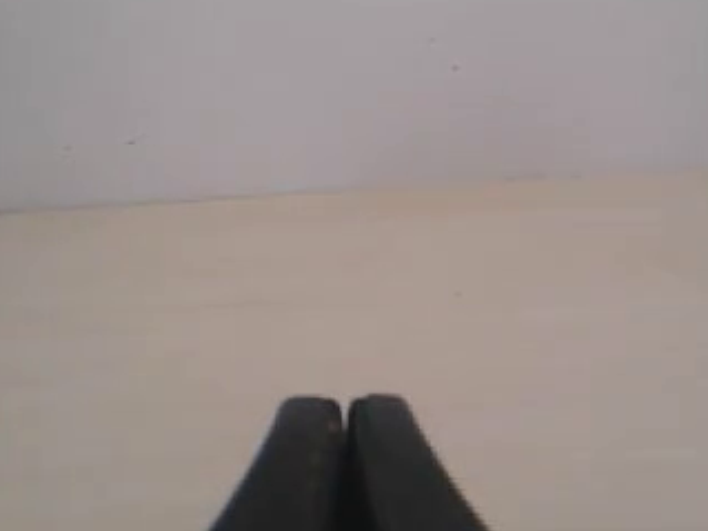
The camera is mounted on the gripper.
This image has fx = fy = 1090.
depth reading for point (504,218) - 689 mm.
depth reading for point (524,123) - 720 mm.
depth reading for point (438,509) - 93 mm.
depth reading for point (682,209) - 692 mm.
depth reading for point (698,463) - 473 mm.
